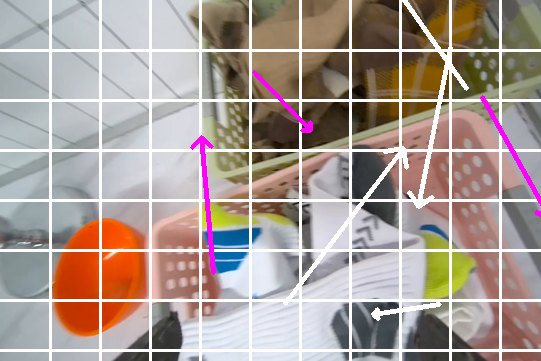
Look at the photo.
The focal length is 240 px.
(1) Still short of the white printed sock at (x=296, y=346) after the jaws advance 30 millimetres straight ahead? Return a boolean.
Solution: True
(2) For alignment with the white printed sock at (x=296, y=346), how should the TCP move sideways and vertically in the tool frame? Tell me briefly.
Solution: Approximately 1 millimetre to the left and 84 millimetres down.
